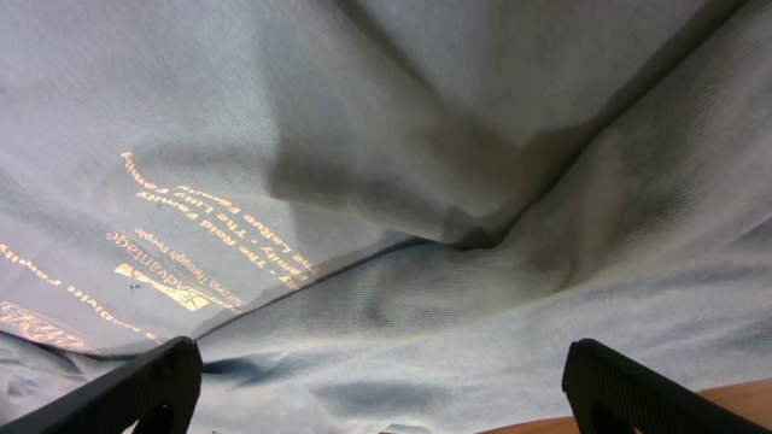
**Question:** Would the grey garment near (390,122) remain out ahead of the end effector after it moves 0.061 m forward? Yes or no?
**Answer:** no

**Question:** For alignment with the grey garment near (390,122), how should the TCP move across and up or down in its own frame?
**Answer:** right by 0.002 m, up by 0.050 m

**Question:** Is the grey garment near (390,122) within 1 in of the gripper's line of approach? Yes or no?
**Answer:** no

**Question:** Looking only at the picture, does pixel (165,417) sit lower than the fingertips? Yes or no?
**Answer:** yes

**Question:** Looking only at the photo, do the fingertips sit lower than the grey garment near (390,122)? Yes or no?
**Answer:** yes

